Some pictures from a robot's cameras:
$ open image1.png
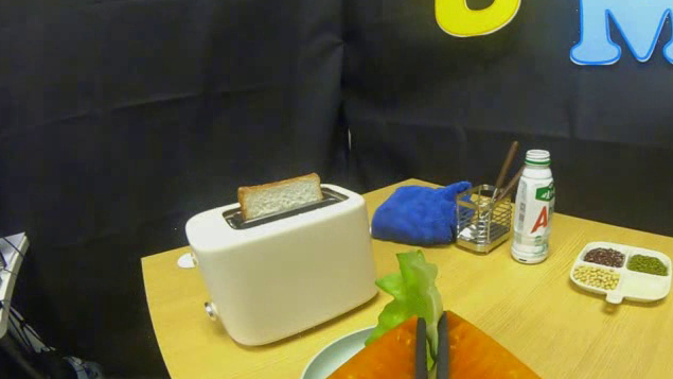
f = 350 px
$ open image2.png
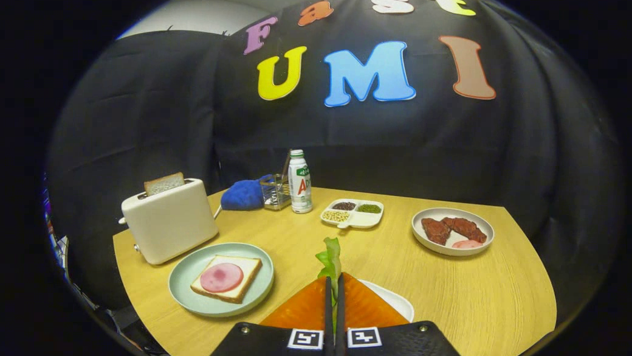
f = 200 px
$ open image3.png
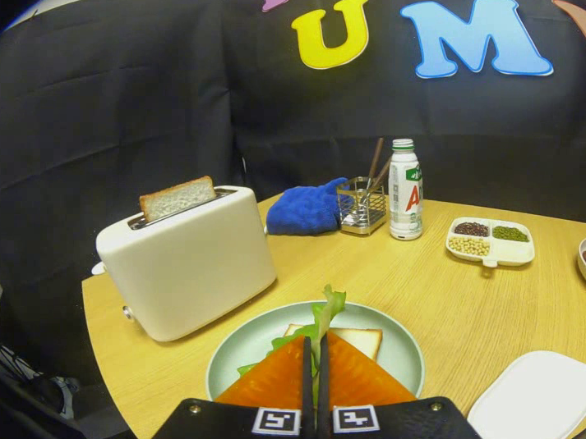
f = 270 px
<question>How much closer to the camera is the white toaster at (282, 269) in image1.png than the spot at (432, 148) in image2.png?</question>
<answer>19 cm</answer>
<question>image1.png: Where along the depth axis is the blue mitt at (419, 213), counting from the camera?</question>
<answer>62 cm</answer>
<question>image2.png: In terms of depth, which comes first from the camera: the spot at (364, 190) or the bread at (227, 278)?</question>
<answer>The bread at (227, 278)</answer>
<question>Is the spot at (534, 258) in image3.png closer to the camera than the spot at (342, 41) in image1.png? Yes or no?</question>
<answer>Yes</answer>
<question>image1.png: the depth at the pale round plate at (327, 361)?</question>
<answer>32 cm</answer>
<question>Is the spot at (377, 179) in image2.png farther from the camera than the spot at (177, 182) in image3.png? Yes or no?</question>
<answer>No</answer>
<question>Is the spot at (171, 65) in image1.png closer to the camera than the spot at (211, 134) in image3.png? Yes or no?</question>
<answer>Yes</answer>
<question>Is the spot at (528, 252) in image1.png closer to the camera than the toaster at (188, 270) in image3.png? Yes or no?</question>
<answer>No</answer>
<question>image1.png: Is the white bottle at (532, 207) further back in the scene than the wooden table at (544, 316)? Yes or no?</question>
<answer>Yes</answer>
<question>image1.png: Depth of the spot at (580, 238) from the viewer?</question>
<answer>53 cm</answer>
